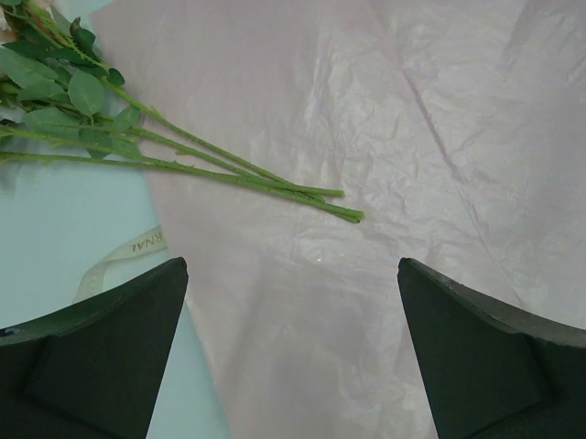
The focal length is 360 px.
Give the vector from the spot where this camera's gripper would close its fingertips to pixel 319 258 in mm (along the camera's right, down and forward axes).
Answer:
(24, 13, 182)

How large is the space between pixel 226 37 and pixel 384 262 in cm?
26.6

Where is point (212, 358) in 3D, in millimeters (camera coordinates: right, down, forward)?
(-79, 128, 345)

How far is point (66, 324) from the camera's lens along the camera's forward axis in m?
0.080

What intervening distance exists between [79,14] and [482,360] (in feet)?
1.577

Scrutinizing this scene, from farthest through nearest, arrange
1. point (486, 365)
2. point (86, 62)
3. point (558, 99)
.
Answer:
point (86, 62)
point (558, 99)
point (486, 365)

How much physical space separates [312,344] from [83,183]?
0.286 metres

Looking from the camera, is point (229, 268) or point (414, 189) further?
point (229, 268)

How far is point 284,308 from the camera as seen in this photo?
33.4 cm

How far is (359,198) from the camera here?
0.329m

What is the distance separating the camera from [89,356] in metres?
0.080

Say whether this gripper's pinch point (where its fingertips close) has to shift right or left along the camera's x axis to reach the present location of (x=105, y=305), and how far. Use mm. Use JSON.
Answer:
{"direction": "left", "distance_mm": 47}

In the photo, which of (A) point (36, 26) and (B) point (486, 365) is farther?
(A) point (36, 26)

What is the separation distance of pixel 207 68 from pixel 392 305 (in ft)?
0.945

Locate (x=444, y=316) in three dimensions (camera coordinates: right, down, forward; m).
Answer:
(0.043, 0.027, 0.104)

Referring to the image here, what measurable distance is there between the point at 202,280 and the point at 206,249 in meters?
0.030

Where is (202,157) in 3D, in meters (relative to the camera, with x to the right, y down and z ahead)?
(-0.090, -0.066, 0.348)

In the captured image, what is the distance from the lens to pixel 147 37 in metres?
0.366

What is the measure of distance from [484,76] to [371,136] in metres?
0.111

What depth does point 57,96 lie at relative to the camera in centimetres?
33.6

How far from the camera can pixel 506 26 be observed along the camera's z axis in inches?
12.23

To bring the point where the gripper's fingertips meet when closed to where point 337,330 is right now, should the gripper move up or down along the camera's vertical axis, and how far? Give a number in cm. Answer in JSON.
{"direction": "down", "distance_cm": 7.8}

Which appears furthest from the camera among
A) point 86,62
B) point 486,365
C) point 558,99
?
point 86,62

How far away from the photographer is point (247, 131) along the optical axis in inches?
13.63

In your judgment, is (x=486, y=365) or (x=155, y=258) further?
(x=155, y=258)

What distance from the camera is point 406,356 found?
0.314 meters

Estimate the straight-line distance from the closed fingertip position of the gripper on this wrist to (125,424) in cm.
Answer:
7.8
